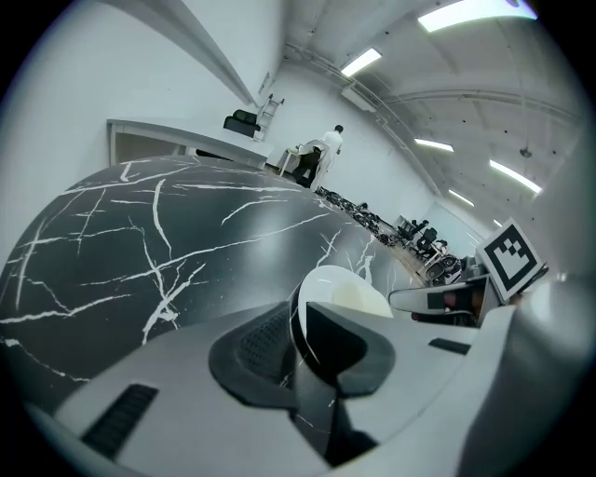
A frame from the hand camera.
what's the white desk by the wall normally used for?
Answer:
working at
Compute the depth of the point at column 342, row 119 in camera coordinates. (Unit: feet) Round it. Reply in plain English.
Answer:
Around 10 feet.
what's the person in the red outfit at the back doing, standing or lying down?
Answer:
standing, but the outfit is white
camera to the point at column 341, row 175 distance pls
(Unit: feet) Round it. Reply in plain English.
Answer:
Maybe 14 feet.
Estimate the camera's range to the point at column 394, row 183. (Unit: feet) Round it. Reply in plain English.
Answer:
14 feet from the camera.
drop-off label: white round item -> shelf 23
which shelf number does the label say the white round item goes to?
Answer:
shelf 23
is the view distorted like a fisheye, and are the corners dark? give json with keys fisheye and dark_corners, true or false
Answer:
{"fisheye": true, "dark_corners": true}
